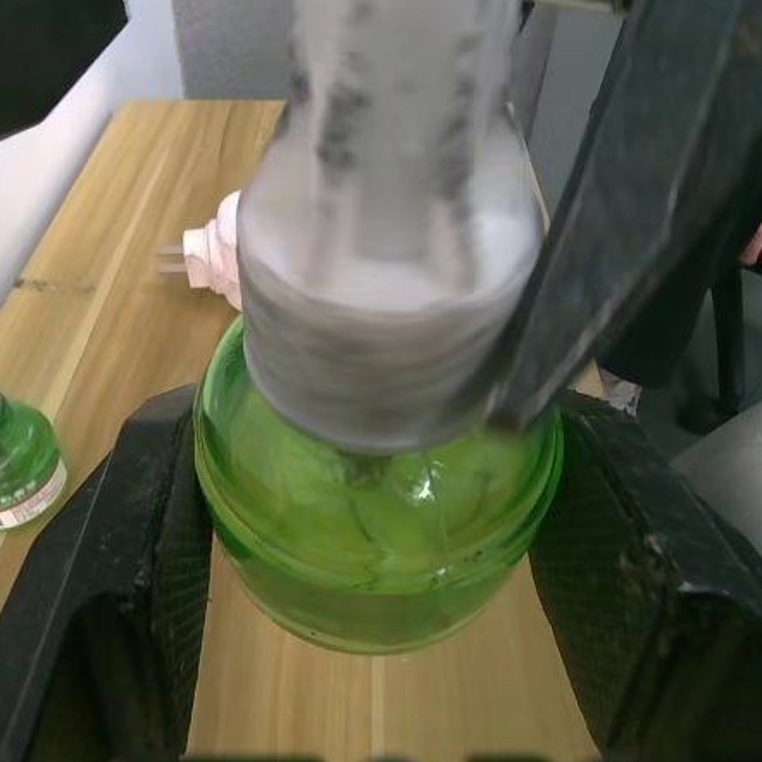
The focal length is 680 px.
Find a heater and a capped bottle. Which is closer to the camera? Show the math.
Heater: at (207, 254), depth ~ 32.6 cm
Capped bottle: at (378, 528), depth ~ 6.5 cm
Depths: 6.5 < 32.6
Closer to the camera: capped bottle
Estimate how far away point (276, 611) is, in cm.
7.6
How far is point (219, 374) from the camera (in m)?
0.07
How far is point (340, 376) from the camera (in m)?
0.05
